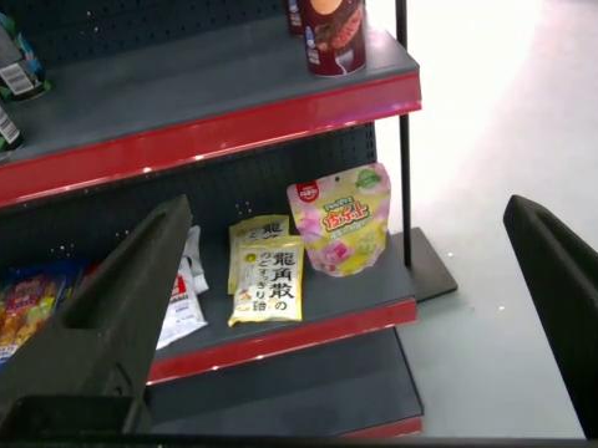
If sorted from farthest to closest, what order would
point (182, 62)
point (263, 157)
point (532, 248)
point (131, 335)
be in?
1. point (263, 157)
2. point (182, 62)
3. point (532, 248)
4. point (131, 335)

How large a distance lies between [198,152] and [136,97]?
132 millimetres

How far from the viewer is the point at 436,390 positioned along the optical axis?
1.131 metres

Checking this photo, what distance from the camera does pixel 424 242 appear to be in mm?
1456

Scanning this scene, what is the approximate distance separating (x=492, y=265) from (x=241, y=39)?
1.163 metres

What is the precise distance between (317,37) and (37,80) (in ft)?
1.303

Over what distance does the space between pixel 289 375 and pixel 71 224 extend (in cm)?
63.7

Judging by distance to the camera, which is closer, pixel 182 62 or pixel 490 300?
pixel 182 62

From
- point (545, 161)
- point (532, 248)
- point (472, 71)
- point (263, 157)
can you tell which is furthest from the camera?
point (472, 71)

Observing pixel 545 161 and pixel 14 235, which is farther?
pixel 545 161

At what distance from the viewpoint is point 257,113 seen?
42.2 cm

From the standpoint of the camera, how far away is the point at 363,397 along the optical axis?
1018 mm

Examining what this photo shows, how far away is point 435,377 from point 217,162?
0.857 meters

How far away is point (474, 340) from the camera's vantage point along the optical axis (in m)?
1.213

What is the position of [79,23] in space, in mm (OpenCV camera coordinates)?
(-332, -305, 632)

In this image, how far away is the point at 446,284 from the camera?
132.3cm

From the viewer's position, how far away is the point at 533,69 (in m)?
2.111

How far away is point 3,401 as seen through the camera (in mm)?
65

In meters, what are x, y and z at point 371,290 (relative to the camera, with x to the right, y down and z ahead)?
(0.135, 0.122, 0.741)

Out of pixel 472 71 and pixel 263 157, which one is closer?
pixel 263 157

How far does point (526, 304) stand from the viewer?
49.67 inches

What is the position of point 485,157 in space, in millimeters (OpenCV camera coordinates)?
(813, -288, 1745)

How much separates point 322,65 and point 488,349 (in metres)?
1.077
